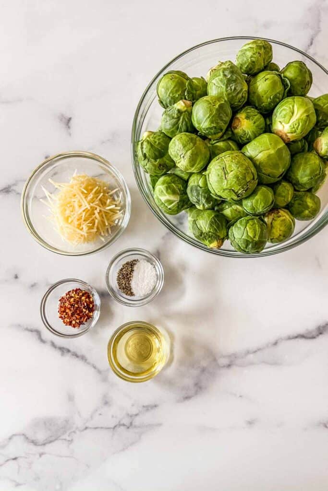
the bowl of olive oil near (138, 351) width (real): 63 mm.
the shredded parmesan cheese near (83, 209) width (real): 81 mm.
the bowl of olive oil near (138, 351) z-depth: 705 mm.
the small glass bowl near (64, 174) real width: 111 mm.
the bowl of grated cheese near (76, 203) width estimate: 110 mm.
